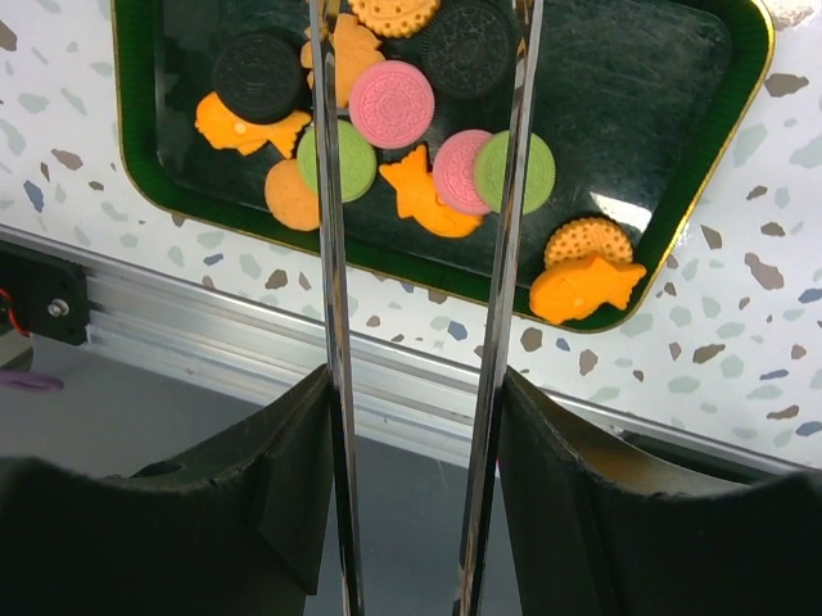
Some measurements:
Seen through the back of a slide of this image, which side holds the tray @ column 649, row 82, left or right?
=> left
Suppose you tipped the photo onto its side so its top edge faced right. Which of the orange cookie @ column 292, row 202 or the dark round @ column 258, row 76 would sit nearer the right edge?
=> the dark round
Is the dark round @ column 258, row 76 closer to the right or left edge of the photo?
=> left
